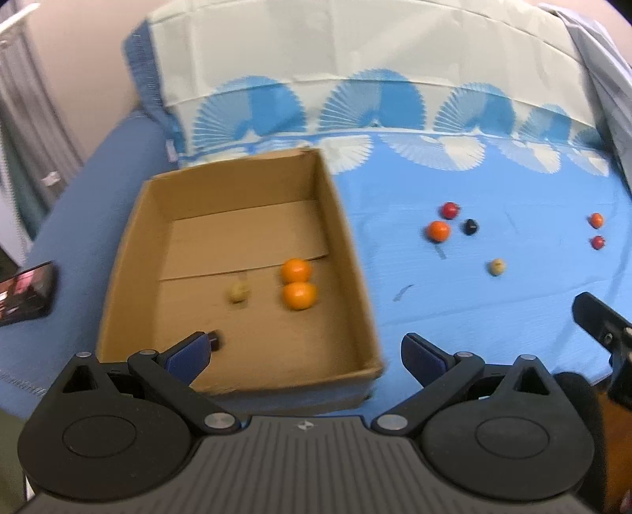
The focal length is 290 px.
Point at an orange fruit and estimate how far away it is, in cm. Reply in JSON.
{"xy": [299, 295], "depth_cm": 36.1}
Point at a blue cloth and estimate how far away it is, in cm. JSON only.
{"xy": [79, 236], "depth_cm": 33.3}
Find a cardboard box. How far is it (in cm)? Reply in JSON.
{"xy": [205, 227], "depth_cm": 48.0}
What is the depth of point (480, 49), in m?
0.492
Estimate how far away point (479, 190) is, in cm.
52.9
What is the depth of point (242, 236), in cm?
46.5
